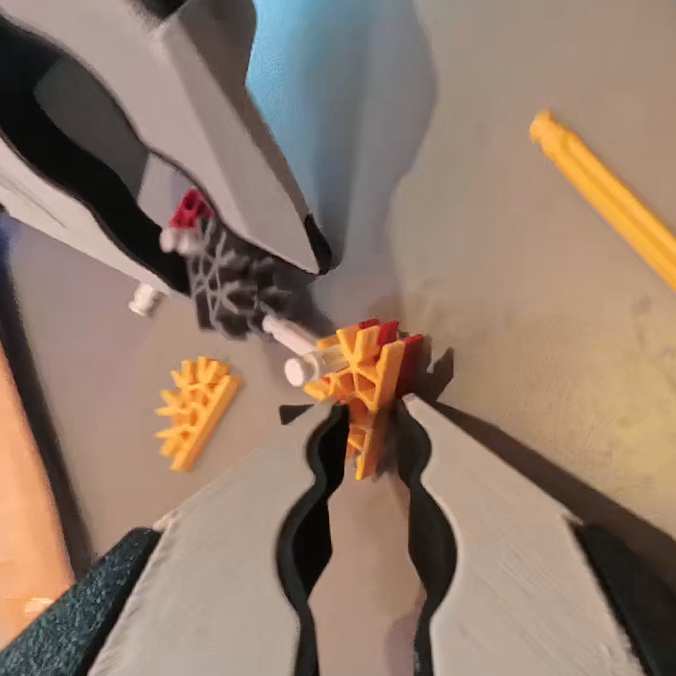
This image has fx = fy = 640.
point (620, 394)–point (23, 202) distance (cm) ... 15.1
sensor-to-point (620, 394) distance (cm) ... 12.4
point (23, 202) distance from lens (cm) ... 17.8
